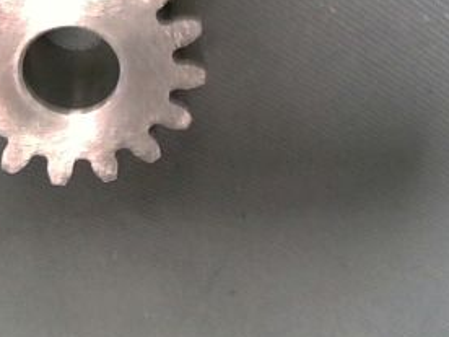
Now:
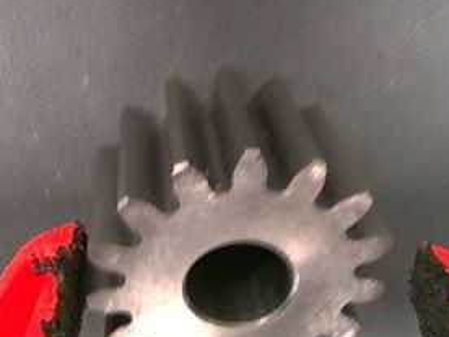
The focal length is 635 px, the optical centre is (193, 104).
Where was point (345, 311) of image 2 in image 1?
[174, 96]
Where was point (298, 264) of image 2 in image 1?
[119, 46]
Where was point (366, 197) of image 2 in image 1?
out of view
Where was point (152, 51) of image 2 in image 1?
out of view
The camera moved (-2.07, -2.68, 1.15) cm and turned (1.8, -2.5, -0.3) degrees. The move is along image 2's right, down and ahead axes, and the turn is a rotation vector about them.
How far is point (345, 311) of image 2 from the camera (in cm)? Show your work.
In image 1: (174, 96)
Lens distortion: small
Without the rotation = (174, 96) rotated by (-1.8, 2.5, 0.3) degrees = (202, 116)
Shift in y = 116 - 311 = -195 px
Pixels from centre = 116 - 104 = 12 px
Depth = (focal length * move down - pixels from centre * move ahead) / shift = (635 * (-2.68) - 12 * 1.15) / (-195) = (-1701.8 - 13.8) / (-195) = -1715.6 / (-195) = 8.8 cm
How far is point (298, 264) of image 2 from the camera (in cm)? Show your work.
In image 1: (119, 46)
Lens distortion: small
Without the rotation = (119, 46) rotated by (-1.8, 2.5, 0.3) degrees = (147, 66)
Shift in y = 66 - 264 = -198 px
Pixels from centre = 66 - 104 = -38 px
Depth = (focal length * move down - pixels from centre * move ahead) / shift = (635 * (-2.68) - (-38) * 1.15) / (-198) = (-1701.8 - (-43.7)) / (-198) = -1658.1 / (-198) = 8.4 cm
